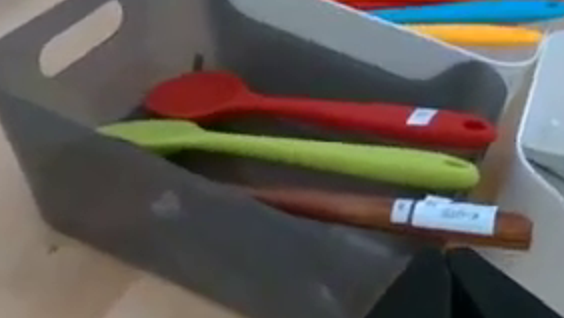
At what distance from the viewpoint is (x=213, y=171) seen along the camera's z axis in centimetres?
30.5

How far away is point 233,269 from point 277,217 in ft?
0.151

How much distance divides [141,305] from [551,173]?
9.03 inches

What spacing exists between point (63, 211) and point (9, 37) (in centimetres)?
7.5

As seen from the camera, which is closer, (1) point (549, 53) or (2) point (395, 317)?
(2) point (395, 317)

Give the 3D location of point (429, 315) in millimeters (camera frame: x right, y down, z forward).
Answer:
(18, 19, 77)

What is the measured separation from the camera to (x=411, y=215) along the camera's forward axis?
21.7 centimetres

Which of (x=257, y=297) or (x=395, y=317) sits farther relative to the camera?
(x=257, y=297)

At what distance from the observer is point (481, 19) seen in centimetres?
33.9

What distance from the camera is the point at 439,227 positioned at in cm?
21.1

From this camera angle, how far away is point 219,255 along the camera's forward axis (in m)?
0.260

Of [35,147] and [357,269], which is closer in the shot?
[357,269]

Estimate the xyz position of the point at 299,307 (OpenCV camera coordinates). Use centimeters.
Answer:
(0.7, 5.8, 25.8)

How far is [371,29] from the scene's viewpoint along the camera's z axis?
0.320 metres

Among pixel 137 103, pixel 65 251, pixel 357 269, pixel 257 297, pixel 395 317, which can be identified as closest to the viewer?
pixel 395 317

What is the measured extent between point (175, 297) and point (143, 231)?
36 mm

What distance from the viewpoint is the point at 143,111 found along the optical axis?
368 millimetres

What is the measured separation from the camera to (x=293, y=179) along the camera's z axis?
0.910 ft

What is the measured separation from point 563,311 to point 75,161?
0.712 feet

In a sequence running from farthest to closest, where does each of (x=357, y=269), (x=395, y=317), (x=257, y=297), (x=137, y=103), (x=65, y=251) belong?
(x=137, y=103) > (x=65, y=251) > (x=257, y=297) > (x=357, y=269) > (x=395, y=317)

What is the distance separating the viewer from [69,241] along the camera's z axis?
30.6 centimetres

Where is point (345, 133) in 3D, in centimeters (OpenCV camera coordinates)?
(2.9, -1.2, 28.9)

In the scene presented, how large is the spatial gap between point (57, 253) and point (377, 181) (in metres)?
0.147
